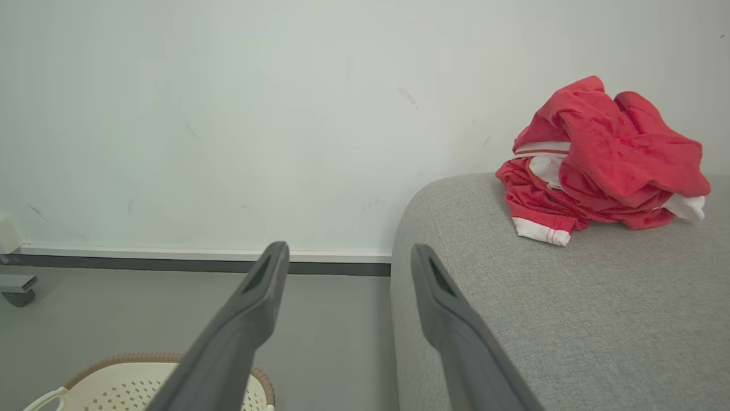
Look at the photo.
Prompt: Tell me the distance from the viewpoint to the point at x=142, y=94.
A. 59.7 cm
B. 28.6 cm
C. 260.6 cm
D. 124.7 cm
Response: A

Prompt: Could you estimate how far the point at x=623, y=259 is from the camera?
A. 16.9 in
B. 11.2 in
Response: B

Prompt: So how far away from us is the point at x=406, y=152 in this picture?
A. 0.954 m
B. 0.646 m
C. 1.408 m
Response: B

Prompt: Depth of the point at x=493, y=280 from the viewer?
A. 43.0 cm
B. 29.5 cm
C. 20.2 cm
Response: B

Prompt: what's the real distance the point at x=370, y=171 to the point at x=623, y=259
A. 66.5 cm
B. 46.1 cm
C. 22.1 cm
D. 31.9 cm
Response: B

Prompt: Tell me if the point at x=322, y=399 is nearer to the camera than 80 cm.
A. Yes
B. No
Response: A

